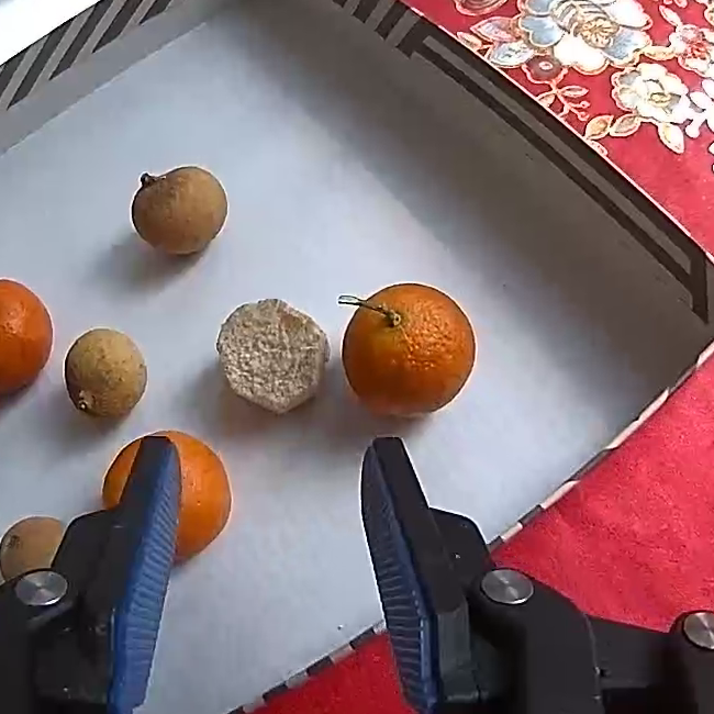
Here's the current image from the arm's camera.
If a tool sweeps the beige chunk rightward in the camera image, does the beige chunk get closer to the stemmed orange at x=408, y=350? Yes.
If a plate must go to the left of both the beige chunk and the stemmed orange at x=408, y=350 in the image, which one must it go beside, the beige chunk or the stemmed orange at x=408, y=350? The beige chunk.
